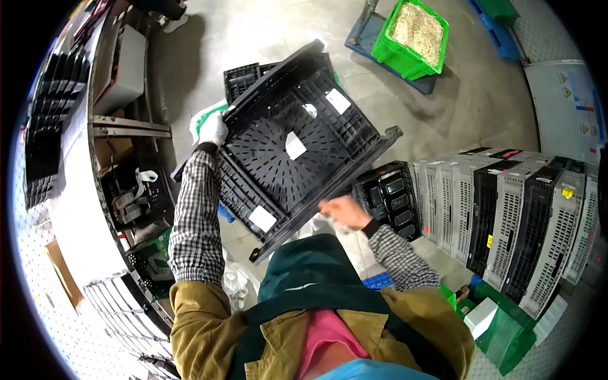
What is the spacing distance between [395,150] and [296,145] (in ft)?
3.31

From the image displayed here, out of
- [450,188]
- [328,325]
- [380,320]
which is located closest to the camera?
[380,320]

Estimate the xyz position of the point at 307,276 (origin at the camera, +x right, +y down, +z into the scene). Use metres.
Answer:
(-0.019, 0.240, 0.525)

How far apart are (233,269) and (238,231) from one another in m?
0.32

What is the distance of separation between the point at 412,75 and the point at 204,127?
1.24 meters

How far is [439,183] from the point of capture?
3.435 feet

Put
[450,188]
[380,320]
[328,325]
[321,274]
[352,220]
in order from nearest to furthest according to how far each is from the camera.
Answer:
[380,320] → [328,325] → [352,220] → [321,274] → [450,188]

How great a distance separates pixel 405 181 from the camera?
123.3cm

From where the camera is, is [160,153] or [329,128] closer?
[329,128]

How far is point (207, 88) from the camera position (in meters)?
1.02

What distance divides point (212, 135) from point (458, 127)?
190.0 centimetres

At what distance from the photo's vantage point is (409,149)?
54.23 inches

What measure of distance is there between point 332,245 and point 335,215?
30.6cm

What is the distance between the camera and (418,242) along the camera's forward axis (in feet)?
5.40

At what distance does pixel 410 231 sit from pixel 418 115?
93.5cm

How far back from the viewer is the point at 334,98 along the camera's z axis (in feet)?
1.98

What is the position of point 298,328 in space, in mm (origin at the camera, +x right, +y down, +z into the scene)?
(-19, 170, 202)

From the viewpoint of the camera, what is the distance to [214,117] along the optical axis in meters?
0.42

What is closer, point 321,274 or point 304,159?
point 321,274

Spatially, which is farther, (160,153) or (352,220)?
(160,153)

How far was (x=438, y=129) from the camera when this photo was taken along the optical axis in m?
1.35

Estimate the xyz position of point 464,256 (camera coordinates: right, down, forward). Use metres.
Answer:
(0.930, 0.396, 0.903)

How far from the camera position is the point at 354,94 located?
118.6 cm
